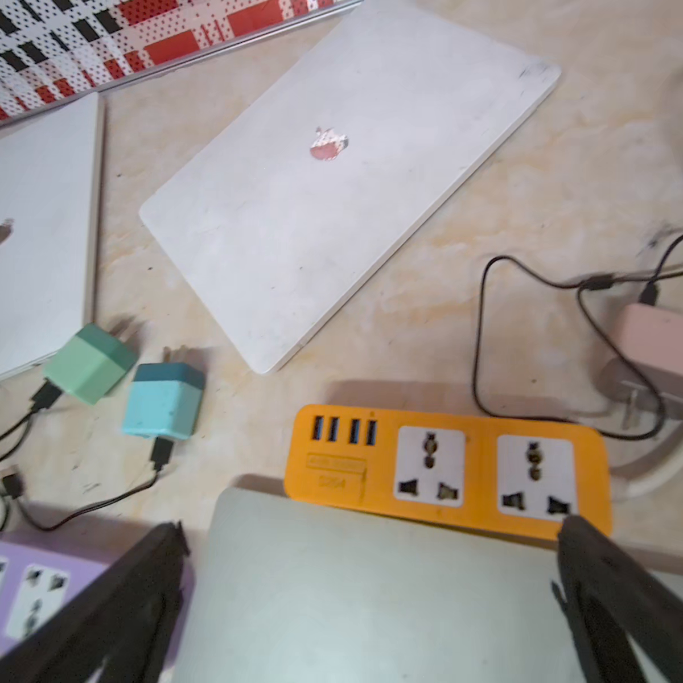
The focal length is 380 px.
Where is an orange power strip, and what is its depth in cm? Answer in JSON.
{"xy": [503, 475], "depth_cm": 18.3}
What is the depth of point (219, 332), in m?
0.292
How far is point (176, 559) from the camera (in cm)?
9.6
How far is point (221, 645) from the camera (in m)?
0.203
